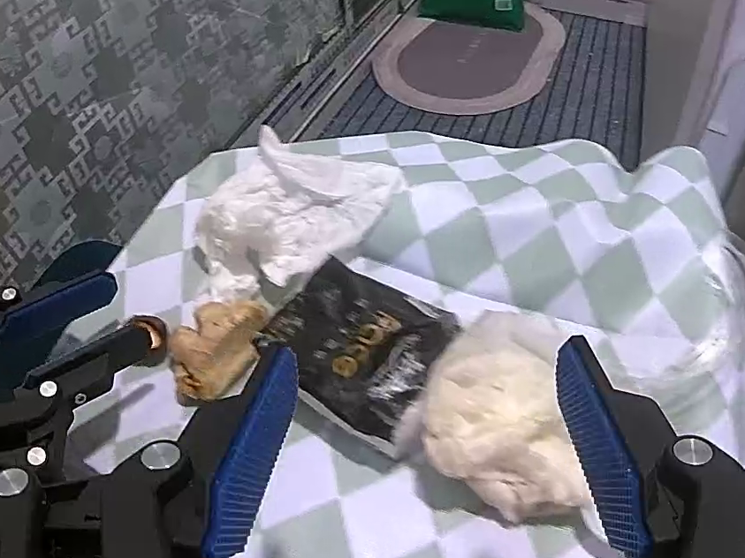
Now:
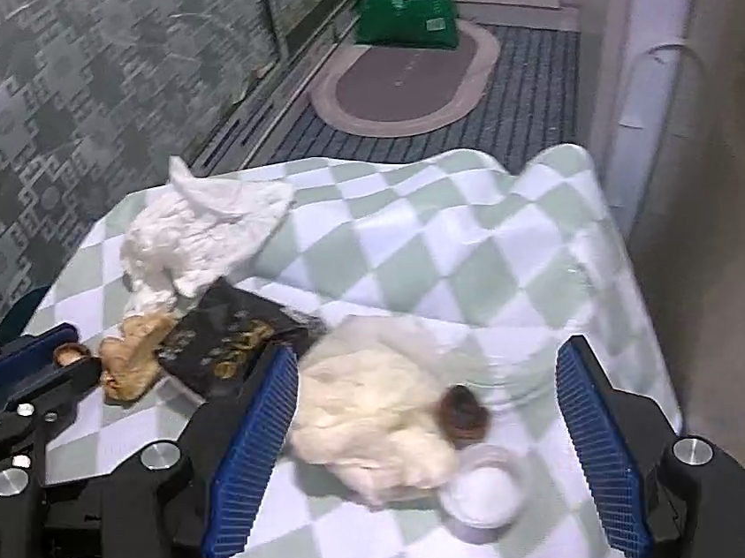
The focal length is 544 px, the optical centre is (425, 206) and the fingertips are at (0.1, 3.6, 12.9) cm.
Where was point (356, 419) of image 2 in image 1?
[500, 429]
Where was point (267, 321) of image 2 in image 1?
[392, 312]
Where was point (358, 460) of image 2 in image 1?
[500, 474]
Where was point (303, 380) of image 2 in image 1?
[439, 382]
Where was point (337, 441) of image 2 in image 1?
[480, 452]
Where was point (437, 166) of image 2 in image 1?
[558, 155]
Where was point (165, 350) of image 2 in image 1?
[267, 339]
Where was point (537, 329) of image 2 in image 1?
[674, 340]
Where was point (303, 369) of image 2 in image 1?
[439, 370]
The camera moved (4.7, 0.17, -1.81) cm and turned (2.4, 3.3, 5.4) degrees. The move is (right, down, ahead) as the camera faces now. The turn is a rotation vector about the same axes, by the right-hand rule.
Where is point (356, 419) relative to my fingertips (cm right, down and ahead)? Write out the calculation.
Same point in image 1: (500, 429)
Lens distortion: too large to triangulate
Estimated depth ≈ 18.5 cm
Right of the camera ≈ -2.5 cm
Down from the camera ≈ 7.7 cm
Offset = (right, down, depth) - fingertips = (-2.5, 7.7, 18.5) - (0.1, 3.6, 12.9) = (-2.6, 4.1, 5.6) cm
Between the fingers? no
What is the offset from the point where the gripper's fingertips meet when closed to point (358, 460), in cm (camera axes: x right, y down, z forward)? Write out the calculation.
Same point in image 1: (500, 474)
Lens distortion: too large to triangulate
Estimated depth ≈ 17.7 cm
Right of the camera ≈ -2.4 cm
Down from the camera ≈ 9.0 cm
Offset = (right, down, depth) - fingertips = (-2.4, 9.0, 17.7) - (0.1, 3.6, 12.9) = (-2.5, 5.4, 4.8) cm
Between the fingers? no
